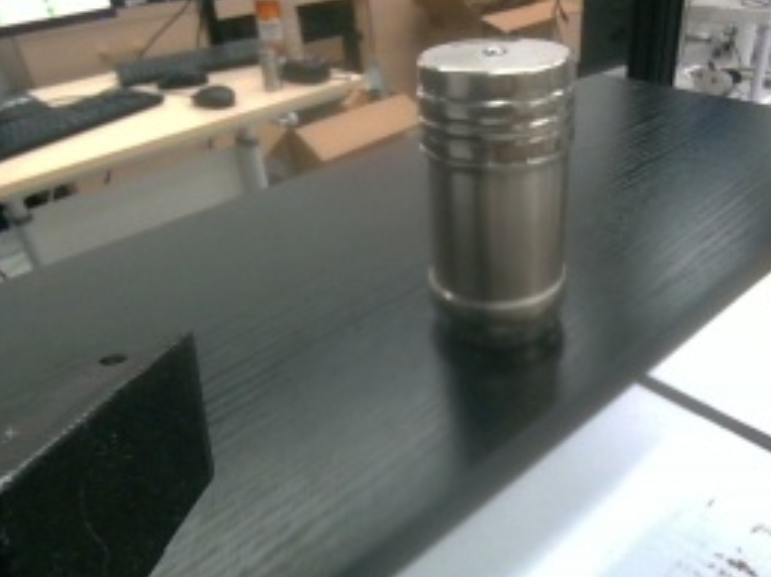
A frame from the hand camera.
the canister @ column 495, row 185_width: 3.7 centimetres.
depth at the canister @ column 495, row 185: 16.4 centimetres.
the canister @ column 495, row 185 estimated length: 8.1 centimetres.
